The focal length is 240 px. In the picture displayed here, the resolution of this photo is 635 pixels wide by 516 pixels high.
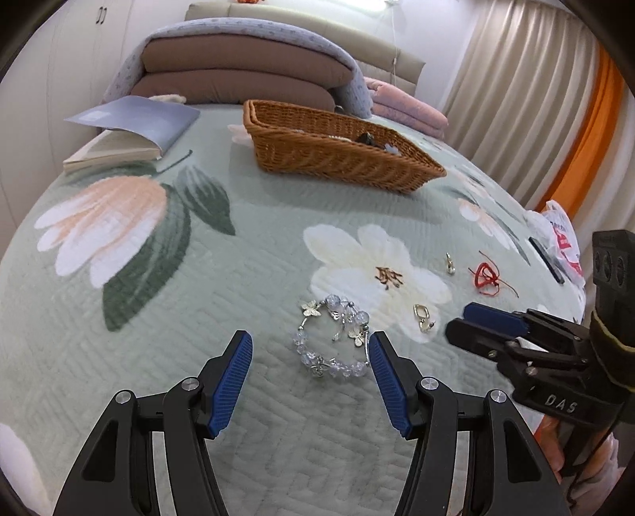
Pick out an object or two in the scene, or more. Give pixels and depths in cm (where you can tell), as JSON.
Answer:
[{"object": "silver earring", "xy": [449, 264], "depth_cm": 23.5}, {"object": "quilt", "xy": [167, 318], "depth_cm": 12.3}, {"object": "wicker basket", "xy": [337, 157], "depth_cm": 25.5}, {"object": "red cord", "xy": [487, 277]}, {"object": "small gold earring", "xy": [423, 318], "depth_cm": 17.7}, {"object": "open book", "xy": [131, 131], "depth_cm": 20.4}]

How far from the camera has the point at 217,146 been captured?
0.968ft

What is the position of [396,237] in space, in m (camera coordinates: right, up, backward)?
(0.087, 0.036, -0.245)

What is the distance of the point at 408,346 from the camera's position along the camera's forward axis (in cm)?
15.6

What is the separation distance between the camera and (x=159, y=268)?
14.4 centimetres

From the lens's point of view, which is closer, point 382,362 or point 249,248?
point 382,362

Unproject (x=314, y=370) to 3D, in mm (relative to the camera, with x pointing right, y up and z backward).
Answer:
(1, -55, -129)

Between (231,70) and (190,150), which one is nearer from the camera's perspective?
(190,150)

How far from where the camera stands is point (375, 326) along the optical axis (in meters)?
0.160

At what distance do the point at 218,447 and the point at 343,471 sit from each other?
6.2 cm

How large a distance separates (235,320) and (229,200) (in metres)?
0.126

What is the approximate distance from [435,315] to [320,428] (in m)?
0.131

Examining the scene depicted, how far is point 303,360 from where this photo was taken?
0.131 metres

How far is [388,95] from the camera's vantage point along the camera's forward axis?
1057 mm

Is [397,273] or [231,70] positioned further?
[231,70]

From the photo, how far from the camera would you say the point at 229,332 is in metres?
0.130

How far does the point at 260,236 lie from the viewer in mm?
190

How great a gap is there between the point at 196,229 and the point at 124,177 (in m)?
0.142
